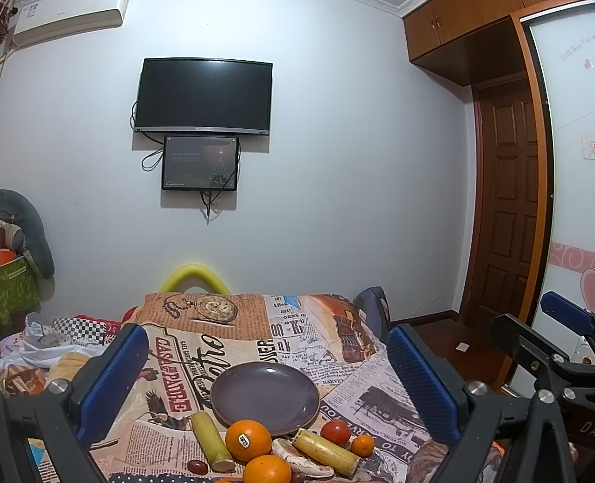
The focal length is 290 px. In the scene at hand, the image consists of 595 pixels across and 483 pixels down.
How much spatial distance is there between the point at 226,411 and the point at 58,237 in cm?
150.6

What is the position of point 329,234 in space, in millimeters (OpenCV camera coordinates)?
(198, -40, 1744)

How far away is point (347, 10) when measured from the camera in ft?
5.057

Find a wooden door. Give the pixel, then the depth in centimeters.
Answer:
[506, 203], 172.9 centimeters

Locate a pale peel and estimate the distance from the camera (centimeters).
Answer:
(300, 460), 30.6 centimeters

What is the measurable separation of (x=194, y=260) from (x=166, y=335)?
934 millimetres

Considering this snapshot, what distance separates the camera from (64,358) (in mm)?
401

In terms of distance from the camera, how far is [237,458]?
0.314m

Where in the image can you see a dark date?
(196, 466)

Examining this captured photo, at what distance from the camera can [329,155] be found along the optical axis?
5.464 ft

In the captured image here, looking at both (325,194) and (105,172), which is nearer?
(105,172)

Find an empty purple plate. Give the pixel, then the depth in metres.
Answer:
[265,393], 0.479 metres

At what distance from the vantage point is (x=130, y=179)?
1325mm

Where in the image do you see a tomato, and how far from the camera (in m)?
(336, 430), 0.370 m

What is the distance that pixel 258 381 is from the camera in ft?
1.665

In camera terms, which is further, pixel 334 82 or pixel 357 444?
pixel 334 82

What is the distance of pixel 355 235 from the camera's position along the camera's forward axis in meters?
1.805

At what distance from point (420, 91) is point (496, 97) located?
0.680 meters

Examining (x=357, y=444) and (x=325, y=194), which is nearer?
(x=357, y=444)

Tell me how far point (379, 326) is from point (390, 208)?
773 mm

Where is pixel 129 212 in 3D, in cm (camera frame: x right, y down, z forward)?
(-89.9, -16.2, 135.0)

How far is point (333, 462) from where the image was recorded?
31.6cm
